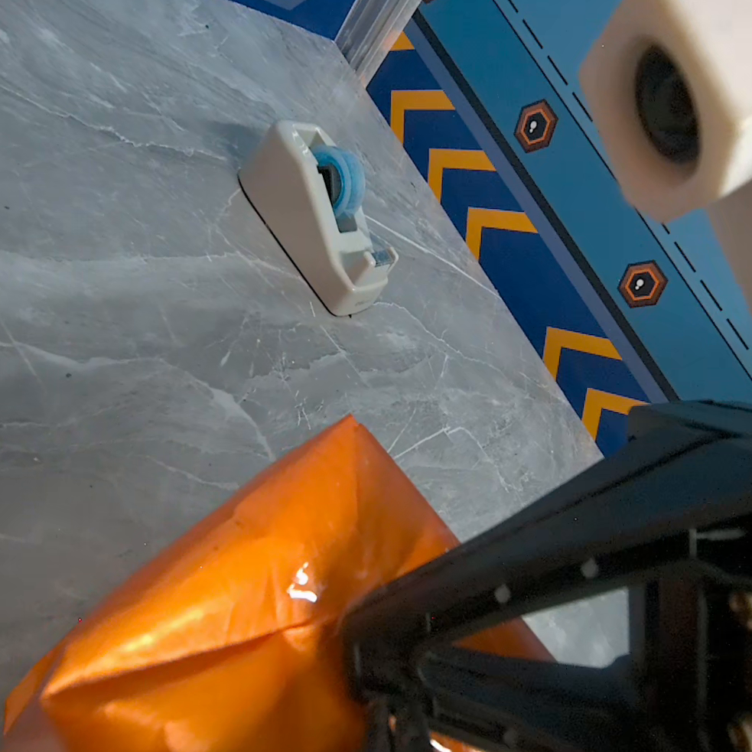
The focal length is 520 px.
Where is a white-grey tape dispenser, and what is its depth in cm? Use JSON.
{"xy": [322, 213], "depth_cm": 33.7}
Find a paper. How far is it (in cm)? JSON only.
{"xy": [220, 704], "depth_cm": 8.2}
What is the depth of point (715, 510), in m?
0.08
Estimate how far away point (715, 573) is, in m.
0.08
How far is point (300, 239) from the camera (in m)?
0.35
